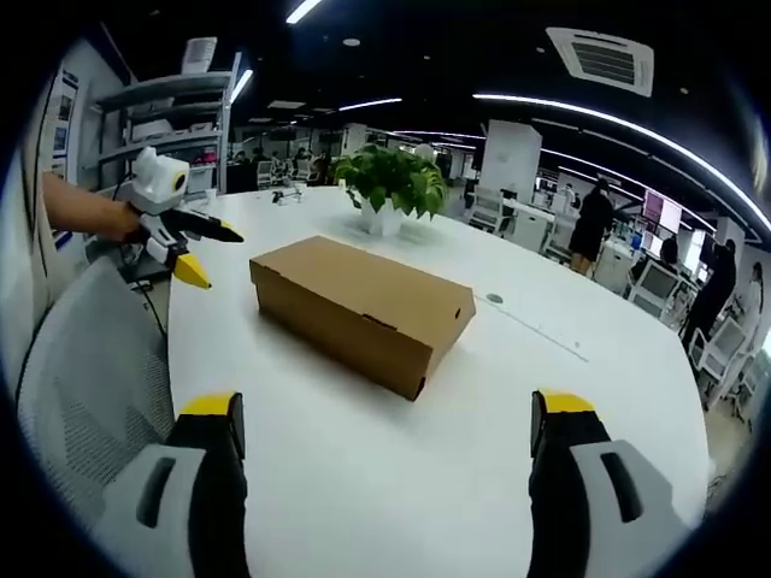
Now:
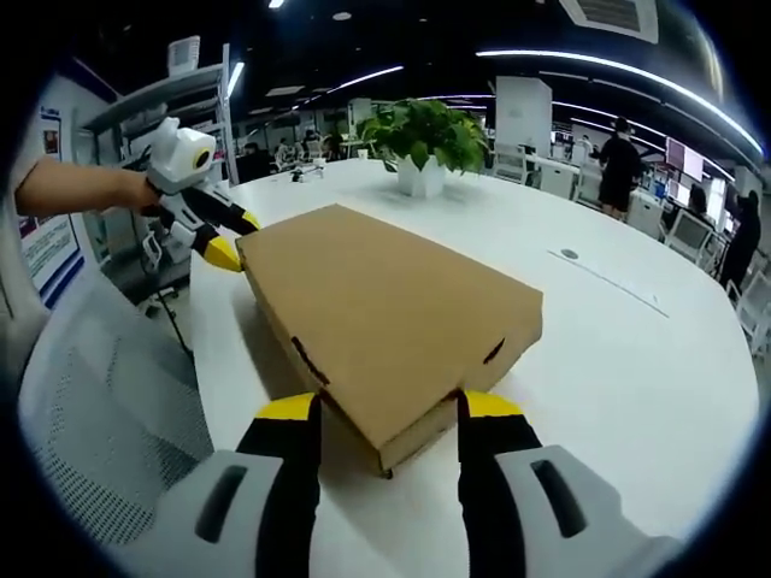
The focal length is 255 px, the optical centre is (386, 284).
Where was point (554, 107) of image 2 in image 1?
[542, 154]
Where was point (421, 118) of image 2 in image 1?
[385, 164]
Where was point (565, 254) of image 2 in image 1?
[490, 298]
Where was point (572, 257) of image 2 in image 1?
[497, 301]
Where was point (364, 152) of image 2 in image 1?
[343, 182]
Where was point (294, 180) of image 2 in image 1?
[274, 200]
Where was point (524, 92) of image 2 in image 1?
[514, 137]
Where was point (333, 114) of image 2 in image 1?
[328, 135]
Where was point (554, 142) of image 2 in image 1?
[538, 189]
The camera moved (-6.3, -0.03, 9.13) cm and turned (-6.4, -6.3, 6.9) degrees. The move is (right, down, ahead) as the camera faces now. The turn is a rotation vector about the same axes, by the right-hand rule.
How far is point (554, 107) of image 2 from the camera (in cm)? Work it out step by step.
Match in image 1: (542, 154)
Lens distortion: too large to triangulate
Depth by eye ≈ 383.4 cm
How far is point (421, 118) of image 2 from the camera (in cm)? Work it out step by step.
Match in image 1: (385, 164)
Lens distortion: too large to triangulate
Depth by eye ≈ 53.1 cm
